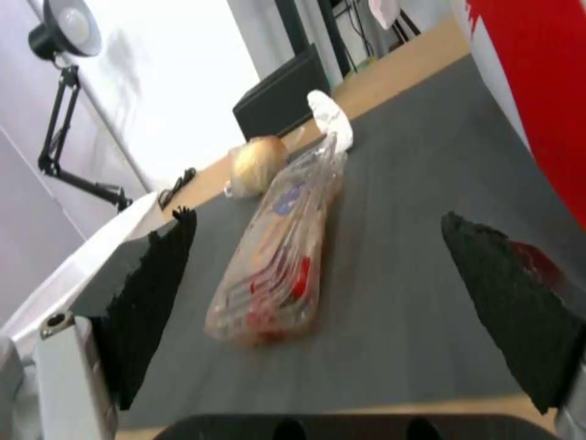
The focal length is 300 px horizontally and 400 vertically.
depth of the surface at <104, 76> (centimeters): 90.5
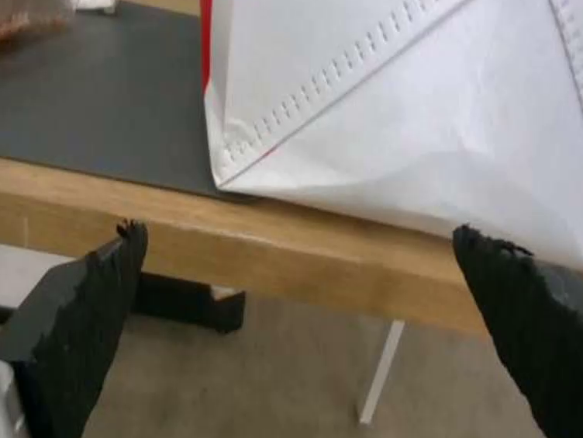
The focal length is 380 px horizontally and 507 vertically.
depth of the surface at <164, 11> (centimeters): 50.3
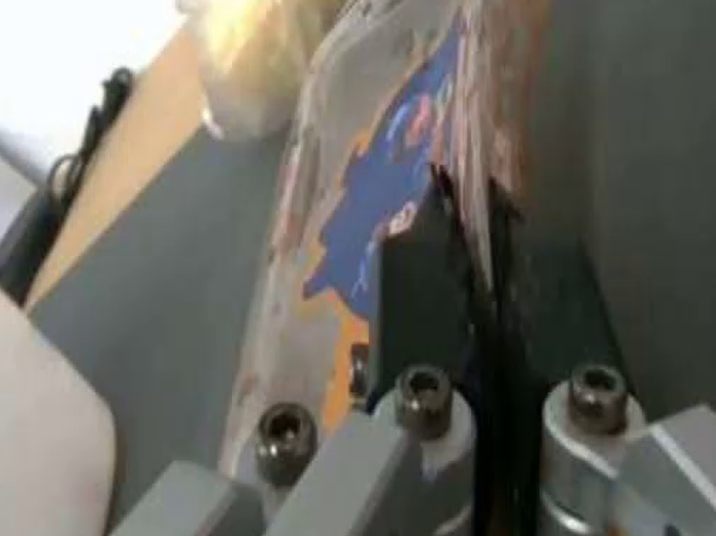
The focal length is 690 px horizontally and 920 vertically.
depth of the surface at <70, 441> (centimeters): 30.1
